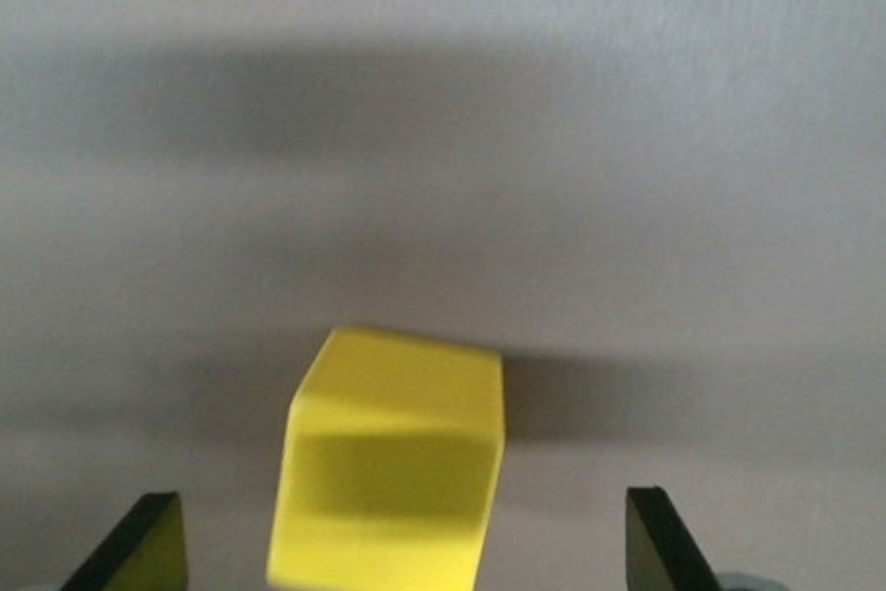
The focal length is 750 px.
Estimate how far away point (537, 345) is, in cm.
21.7
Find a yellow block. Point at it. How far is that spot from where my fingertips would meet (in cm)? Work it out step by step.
Where the fingertips would meet: pixel (405, 506), depth: about 16.4 cm
Yellow block: pixel (393, 451), depth: about 17.7 cm
Ahead = object depth - fingertip depth = 17.7 - 16.4 = 1.3 cm
Right of the fingertips: about -0.4 cm
Down from the fingertips: about -0.8 cm
Distance = sqrt(ahead^2 + right^2 + down^2) = sqrt(1.3^2 + (-0.4)^2 + (-0.8)^2) = 1.6 cm
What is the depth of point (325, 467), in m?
0.178
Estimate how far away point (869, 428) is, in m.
0.217
